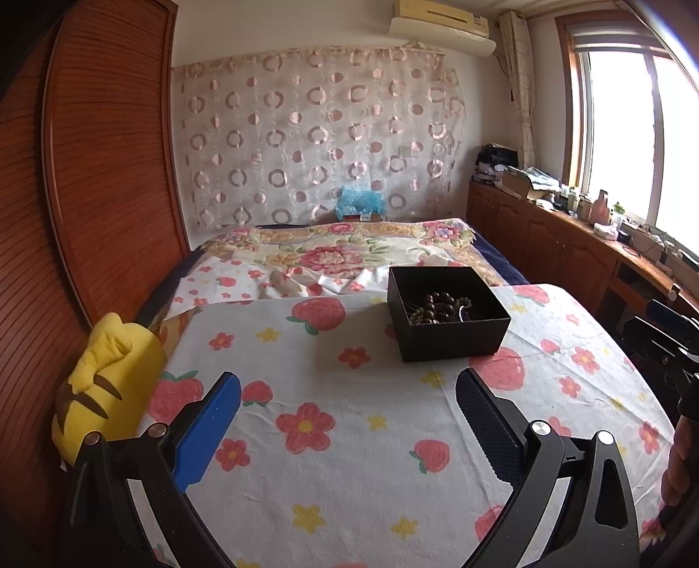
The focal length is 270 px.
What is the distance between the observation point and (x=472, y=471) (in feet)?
0.594

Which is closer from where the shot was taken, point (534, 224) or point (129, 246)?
point (129, 246)

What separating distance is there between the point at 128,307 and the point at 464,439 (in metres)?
1.004

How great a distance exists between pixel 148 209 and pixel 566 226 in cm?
203.8

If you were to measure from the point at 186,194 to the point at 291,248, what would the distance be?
1337 mm

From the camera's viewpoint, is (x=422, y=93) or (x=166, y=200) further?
(x=422, y=93)

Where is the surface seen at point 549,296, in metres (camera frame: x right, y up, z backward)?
(0.378, 0.003, -0.405)

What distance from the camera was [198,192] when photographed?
182.4 cm

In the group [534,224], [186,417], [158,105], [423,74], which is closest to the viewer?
[186,417]

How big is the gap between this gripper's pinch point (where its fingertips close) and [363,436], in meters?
0.130

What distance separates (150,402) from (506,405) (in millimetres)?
335

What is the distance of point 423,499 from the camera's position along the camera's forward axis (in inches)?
6.54

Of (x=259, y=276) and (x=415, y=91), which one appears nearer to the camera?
(x=259, y=276)

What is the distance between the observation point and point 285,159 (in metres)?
1.809

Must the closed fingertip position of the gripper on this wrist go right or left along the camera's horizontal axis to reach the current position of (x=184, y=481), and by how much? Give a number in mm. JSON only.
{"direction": "left", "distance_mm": 48}

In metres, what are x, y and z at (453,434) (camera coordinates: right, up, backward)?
(0.098, -0.129, -0.217)

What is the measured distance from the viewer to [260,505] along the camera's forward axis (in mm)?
160

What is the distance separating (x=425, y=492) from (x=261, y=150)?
2.146 metres

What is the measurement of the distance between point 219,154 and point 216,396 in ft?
7.189

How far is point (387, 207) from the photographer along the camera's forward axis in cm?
206.9

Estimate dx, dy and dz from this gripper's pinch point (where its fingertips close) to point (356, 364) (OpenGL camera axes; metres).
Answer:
(0.009, -0.041, -0.167)

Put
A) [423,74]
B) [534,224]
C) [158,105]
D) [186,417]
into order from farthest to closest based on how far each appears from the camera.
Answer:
[423,74] > [534,224] > [158,105] > [186,417]

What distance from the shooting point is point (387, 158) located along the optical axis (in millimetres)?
1906

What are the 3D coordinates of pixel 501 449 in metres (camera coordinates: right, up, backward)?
(0.049, -0.049, -0.065)

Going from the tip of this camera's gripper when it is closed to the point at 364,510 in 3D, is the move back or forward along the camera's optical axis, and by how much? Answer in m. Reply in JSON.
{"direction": "forward", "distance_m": 0.031}

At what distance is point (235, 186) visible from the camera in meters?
1.860

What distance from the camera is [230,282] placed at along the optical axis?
928 mm
